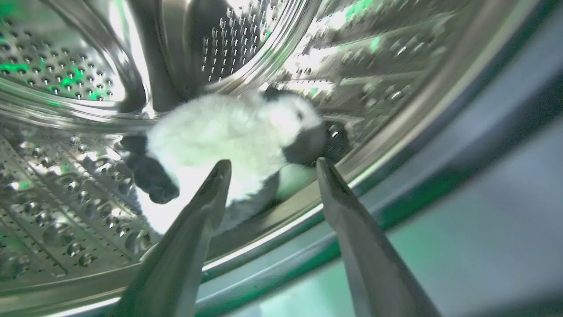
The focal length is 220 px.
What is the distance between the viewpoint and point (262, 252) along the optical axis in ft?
0.392

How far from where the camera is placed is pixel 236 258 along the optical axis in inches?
4.75

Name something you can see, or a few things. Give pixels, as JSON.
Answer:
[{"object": "stuffed panda", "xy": [228, 131]}, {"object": "steel drum", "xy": [66, 66]}]

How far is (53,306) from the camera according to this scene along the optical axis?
10.5 cm
